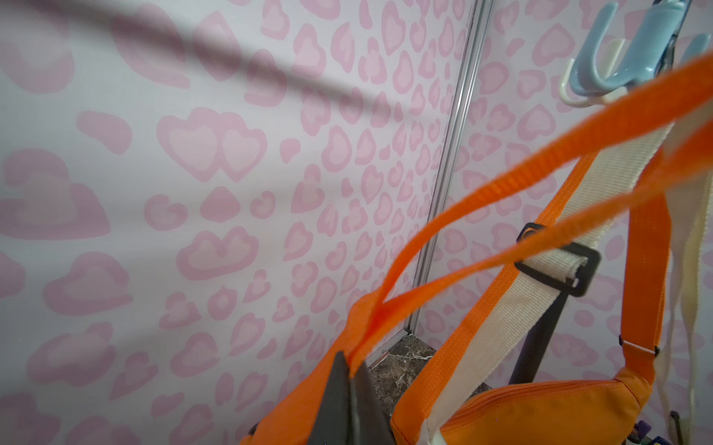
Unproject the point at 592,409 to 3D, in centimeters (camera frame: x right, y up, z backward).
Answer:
(27.7, -20.0, -28.2)

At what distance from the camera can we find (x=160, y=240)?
279mm

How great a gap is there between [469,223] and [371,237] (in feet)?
1.03

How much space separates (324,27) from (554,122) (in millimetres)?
533

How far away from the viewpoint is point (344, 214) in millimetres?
484

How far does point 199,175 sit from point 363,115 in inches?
11.39

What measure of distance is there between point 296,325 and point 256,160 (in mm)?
290

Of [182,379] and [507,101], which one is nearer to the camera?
[182,379]

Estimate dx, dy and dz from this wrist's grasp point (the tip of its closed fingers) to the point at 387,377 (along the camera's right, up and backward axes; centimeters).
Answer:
(9.9, -31.9, -53.7)

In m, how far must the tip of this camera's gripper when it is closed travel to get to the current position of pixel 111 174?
0.28

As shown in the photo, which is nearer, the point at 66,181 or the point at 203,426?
the point at 66,181

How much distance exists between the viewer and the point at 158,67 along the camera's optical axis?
9.53 inches

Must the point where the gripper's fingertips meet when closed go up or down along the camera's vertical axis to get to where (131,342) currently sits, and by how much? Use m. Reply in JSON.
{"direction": "down", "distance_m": 0.077}

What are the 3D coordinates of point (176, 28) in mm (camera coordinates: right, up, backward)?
(-169, 178, -244)

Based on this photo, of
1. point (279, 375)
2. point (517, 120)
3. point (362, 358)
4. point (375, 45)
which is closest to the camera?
point (362, 358)

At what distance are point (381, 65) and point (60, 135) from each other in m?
0.44

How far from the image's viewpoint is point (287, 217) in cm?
39.3

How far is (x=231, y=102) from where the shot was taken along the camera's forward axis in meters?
0.30

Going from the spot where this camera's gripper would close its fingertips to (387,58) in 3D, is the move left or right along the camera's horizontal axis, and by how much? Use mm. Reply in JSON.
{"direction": "right", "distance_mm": 73}

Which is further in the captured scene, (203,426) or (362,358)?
(203,426)

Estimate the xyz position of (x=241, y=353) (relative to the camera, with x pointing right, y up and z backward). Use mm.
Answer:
(-168, -195, -393)

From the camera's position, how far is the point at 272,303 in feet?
1.35

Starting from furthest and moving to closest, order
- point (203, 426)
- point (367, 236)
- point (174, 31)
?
point (367, 236) > point (203, 426) > point (174, 31)

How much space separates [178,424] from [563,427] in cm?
48.2

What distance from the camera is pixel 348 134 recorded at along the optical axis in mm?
441

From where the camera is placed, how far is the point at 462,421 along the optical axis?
266 mm

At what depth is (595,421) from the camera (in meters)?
0.28
